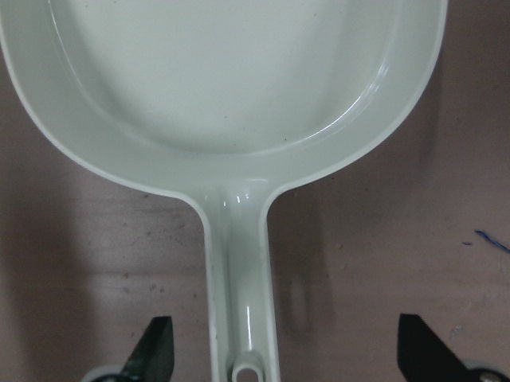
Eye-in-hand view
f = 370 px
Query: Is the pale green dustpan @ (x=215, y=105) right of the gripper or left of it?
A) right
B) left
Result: B
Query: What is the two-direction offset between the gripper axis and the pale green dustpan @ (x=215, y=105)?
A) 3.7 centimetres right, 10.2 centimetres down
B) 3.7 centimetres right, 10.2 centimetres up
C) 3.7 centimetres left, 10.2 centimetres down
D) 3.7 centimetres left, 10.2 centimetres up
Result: D
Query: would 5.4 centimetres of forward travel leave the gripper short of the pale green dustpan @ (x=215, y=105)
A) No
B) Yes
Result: B
